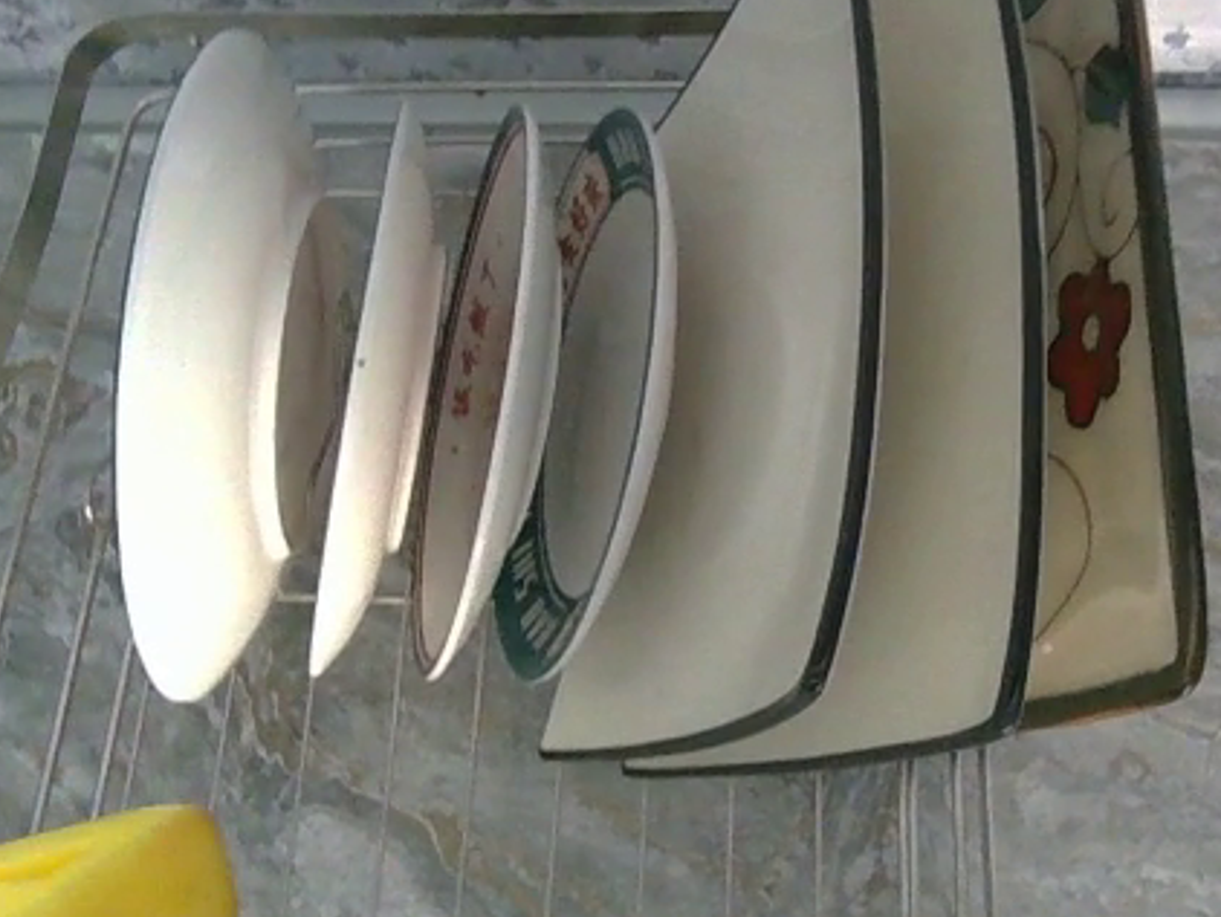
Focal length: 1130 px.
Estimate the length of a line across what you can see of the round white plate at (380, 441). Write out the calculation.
Actual size ≈ 13.5 cm
Opposite edges: (348, 640), (425, 168)
Size in pixels = sqrt((425 - 348)^2 + (640 - 168)^2) = 478 px
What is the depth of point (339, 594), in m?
0.30
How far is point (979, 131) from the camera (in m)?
0.25
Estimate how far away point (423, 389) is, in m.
0.31
